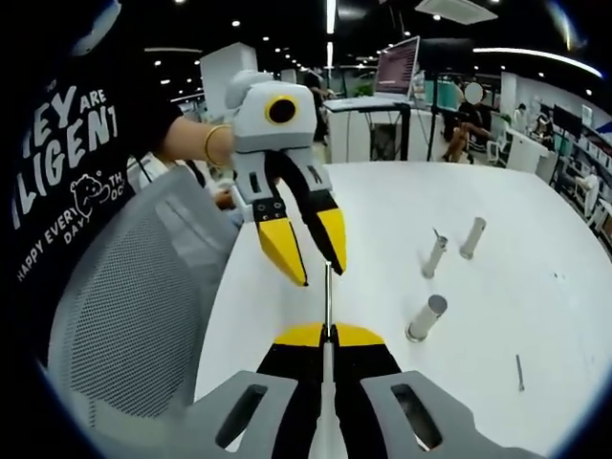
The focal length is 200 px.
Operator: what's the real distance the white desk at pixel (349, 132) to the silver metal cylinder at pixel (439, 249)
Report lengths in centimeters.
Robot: 189.8 cm
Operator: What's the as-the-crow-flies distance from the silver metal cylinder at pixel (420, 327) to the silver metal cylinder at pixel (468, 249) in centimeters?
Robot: 16.4 cm
